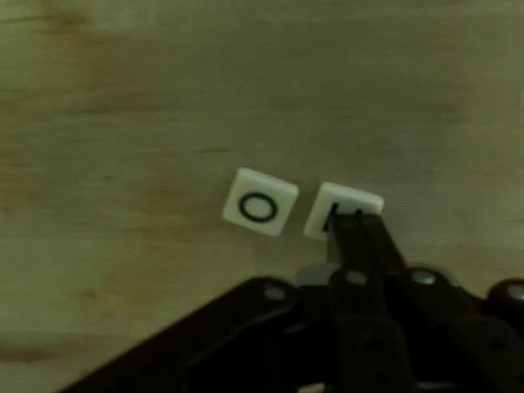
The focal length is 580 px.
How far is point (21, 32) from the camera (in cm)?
15.5
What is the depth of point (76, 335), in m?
0.22
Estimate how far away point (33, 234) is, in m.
0.20
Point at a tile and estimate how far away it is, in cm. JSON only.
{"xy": [262, 194], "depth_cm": 17.0}
